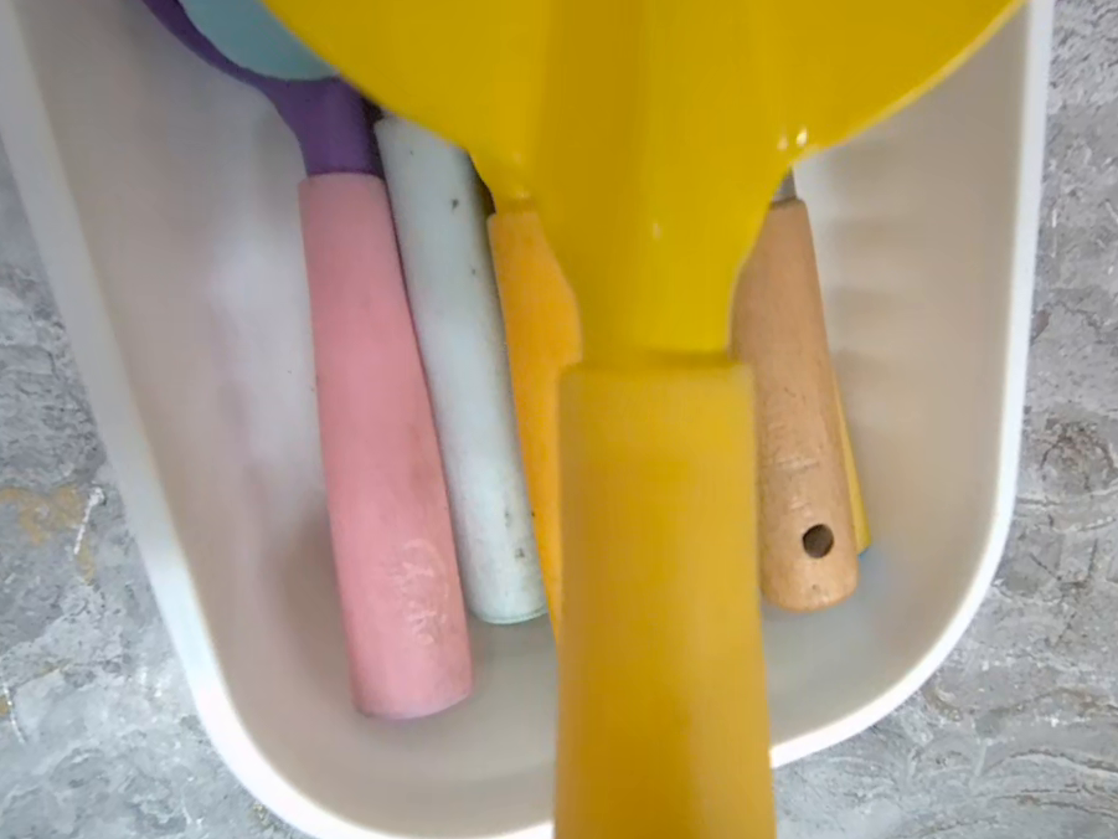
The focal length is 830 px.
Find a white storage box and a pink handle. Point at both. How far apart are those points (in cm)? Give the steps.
White storage box: at (154, 158), depth: about 15.3 cm
Pink handle: at (385, 488), depth: about 16.3 cm
Offset across the image: about 6.9 cm
Depth offset = 16.3 - 15.3 = 1.0 cm
Total distance = sqrt(offset across the image^2 + depth offset^2) = sqrt(6.9^2 + 1.0^2) = 7.0 cm
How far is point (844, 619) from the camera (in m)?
0.195
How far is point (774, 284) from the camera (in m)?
0.163
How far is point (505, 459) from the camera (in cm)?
17.3
